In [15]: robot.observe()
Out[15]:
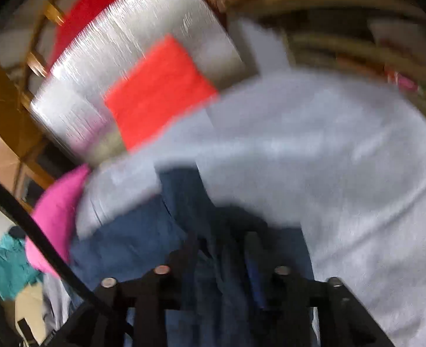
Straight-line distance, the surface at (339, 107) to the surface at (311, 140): 98 mm.
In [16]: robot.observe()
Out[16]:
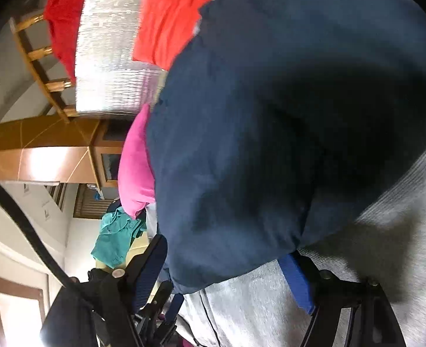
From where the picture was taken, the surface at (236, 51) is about 107 mm away.
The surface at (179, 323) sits 445 mm from the camera.
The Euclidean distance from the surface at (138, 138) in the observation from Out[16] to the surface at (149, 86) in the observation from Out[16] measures 473 mm.
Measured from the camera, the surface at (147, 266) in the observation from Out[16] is 80 mm away.
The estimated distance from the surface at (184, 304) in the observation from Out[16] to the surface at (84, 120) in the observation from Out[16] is 1209 mm.
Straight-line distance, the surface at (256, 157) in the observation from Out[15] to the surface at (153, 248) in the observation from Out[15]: 186 mm.
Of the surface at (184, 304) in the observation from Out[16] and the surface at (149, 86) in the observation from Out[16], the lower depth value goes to the surface at (184, 304) in the observation from Out[16].
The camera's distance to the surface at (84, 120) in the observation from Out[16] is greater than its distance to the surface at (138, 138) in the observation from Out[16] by 359 mm.
